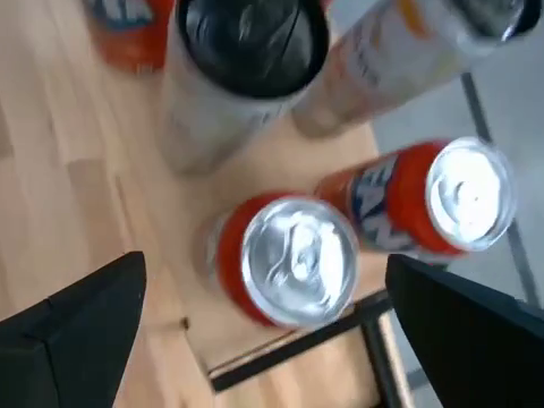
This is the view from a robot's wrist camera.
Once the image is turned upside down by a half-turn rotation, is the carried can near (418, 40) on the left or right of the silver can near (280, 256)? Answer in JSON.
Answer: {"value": "left"}
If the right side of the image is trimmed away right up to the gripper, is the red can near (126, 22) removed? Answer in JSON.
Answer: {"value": "no"}
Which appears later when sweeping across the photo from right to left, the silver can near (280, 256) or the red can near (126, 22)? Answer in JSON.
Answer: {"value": "the red can"}
